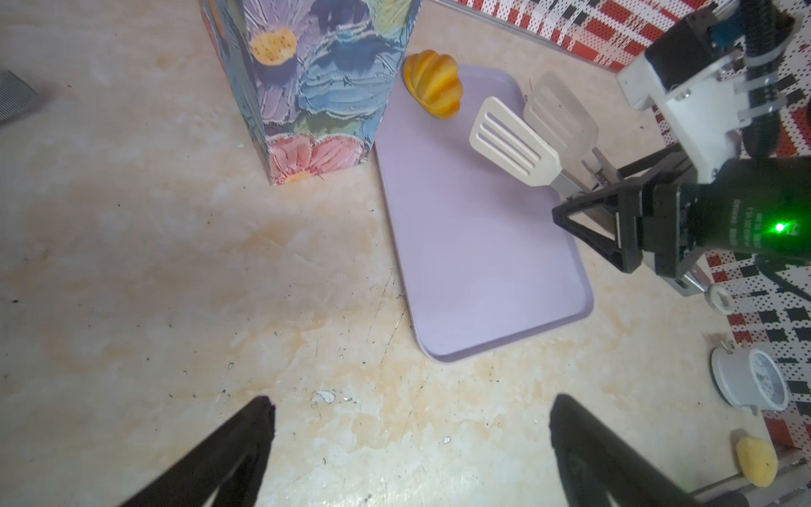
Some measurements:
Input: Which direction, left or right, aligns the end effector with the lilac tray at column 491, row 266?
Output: right
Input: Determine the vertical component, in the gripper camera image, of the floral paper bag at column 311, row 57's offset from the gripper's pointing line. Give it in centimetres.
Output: 11.0 up
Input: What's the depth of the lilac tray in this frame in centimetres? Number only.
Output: 35.7
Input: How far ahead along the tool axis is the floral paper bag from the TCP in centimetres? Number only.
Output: 15.8
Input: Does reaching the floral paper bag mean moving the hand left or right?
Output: left
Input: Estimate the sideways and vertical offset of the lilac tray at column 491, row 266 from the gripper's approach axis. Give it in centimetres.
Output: 10.3 right, 9.0 down
